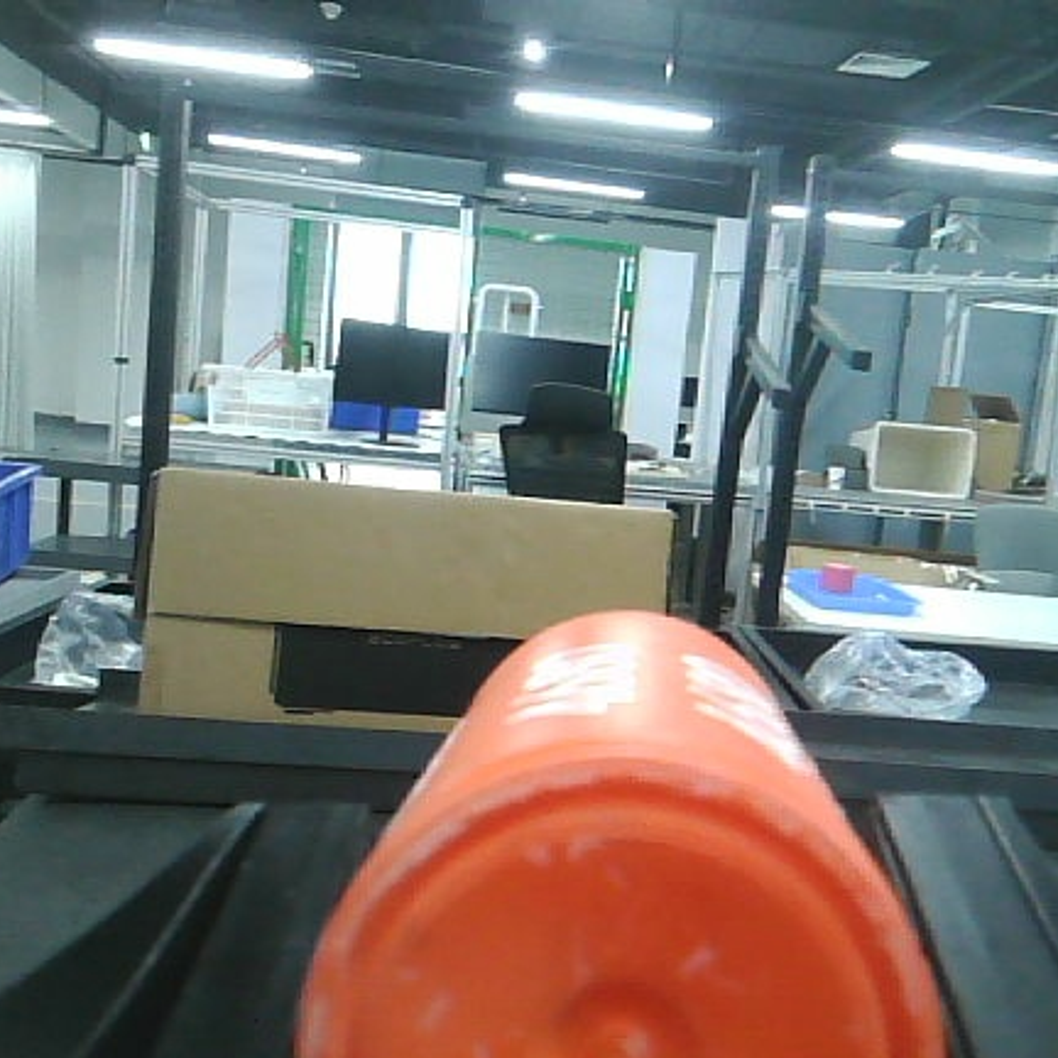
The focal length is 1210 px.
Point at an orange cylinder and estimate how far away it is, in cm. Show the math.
Location: (630, 1005)
Opposite edges: (346, 892), (895, 892)
Size in the image = 895 - 346 = 549 px
True size ≈ 3.7 cm
Distance = focal length × true size / size in the image = 1210 × 3.7 / 549 = 8.2 cm
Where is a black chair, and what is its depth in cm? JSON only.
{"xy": [564, 456], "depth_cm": 331.5}
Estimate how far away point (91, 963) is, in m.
0.082
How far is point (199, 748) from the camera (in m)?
1.020
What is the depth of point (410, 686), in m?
1.057
